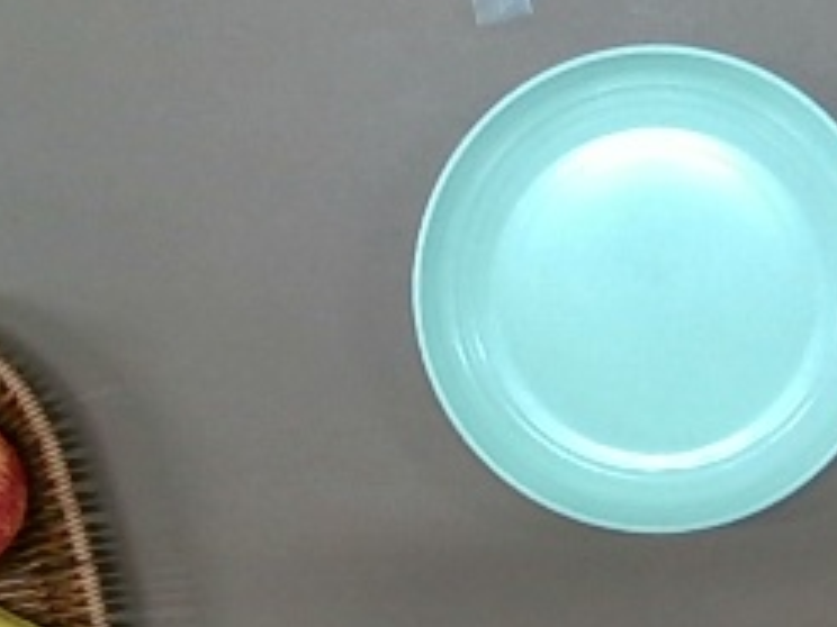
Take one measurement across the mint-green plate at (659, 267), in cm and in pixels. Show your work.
Real span ≈ 19.7 cm
Edges: (656, 45), (656, 530)
Span in the image = 530 - 45 = 485 px
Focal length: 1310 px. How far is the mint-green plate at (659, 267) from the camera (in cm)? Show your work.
Distance from the camera = focal length × real span / span in the image = 1310 × 19.7 / 485 = 53.2 cm
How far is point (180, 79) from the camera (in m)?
0.56
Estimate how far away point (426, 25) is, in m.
0.55
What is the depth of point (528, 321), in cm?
55.1
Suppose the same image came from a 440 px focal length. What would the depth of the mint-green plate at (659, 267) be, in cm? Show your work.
Distance from the camera = focal length × real span / span in the image = 440 × 19.7 / 485 = 17.9 cm
